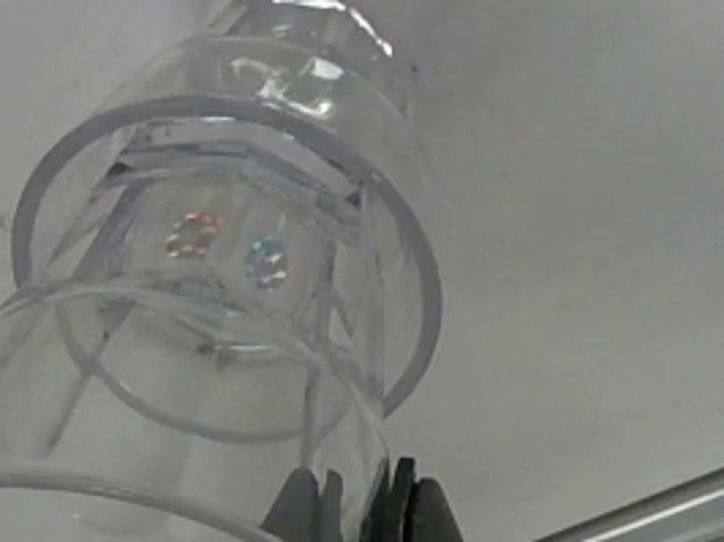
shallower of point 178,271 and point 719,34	point 178,271
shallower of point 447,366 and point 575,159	point 575,159
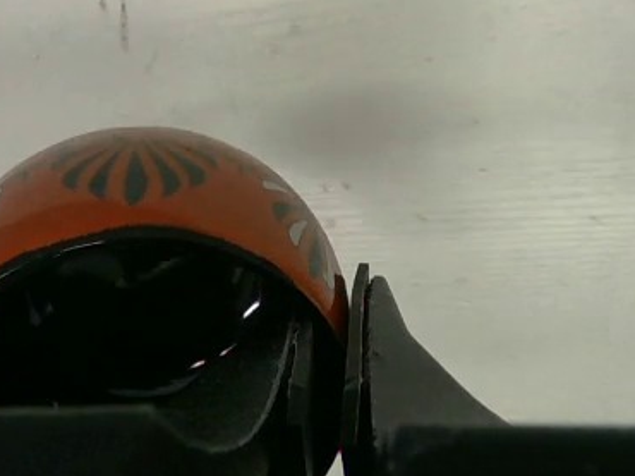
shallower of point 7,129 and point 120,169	point 120,169
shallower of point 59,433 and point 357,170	point 59,433
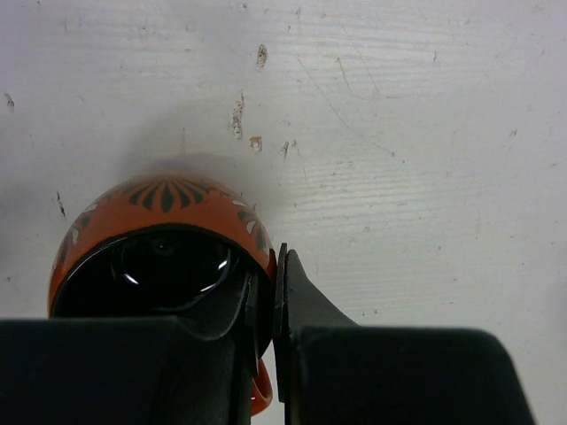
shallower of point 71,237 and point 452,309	point 71,237
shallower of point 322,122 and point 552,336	point 322,122
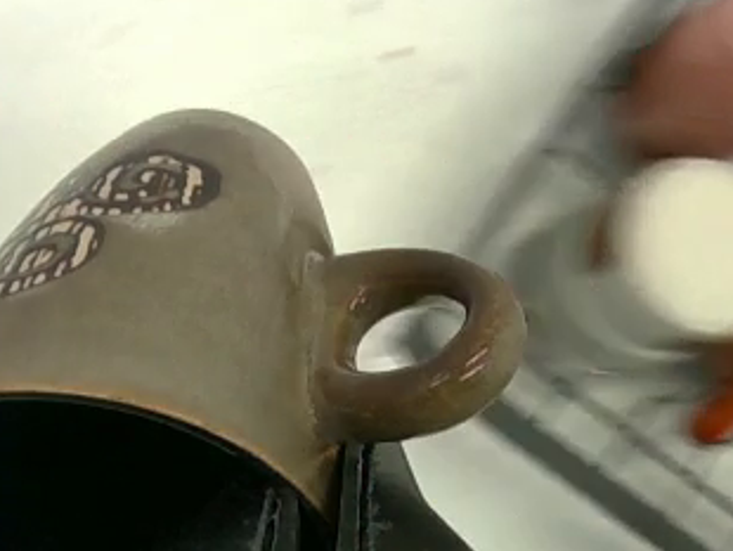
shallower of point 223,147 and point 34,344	point 34,344
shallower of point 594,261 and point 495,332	point 495,332
